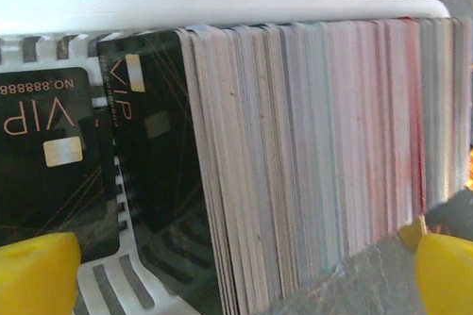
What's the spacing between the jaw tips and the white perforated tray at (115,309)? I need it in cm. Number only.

6.0

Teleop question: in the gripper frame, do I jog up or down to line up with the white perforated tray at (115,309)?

down

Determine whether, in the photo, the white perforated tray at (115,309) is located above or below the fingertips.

below

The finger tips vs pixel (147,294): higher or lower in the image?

higher

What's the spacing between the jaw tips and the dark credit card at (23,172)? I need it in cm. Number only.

7.5

